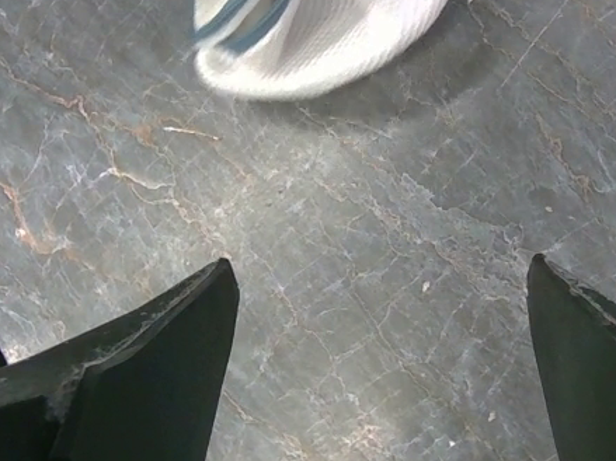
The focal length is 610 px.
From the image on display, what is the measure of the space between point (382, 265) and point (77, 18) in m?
0.232

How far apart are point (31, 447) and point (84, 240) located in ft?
1.012

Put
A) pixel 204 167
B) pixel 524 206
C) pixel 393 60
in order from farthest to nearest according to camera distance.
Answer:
pixel 204 167, pixel 393 60, pixel 524 206

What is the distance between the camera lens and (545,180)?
29.9cm

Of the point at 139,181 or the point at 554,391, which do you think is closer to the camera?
the point at 554,391

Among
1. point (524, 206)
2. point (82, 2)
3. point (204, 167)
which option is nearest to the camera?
point (524, 206)

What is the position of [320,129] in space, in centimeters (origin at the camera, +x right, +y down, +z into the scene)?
(0.8, -5.5, 33.1)

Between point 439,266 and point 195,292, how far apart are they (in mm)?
208

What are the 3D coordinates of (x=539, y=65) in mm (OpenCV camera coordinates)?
(122, -87, 302)

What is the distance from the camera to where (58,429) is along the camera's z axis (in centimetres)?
7.4

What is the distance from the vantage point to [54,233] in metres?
0.367

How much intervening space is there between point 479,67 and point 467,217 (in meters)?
0.080

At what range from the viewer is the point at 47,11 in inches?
14.87

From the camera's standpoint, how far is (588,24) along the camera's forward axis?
297mm

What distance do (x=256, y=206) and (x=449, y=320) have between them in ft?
0.395

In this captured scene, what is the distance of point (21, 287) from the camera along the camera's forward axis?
0.370 meters

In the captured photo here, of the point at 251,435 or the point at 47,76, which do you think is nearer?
the point at 251,435

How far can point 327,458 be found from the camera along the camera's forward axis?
319 millimetres

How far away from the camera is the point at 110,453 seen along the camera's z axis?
0.286ft

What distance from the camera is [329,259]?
325mm

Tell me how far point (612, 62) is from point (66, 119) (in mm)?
306

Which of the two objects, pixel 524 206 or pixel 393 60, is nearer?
pixel 524 206

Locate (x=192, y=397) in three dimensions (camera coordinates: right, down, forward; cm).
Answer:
(-2.1, 3.2, 12.0)
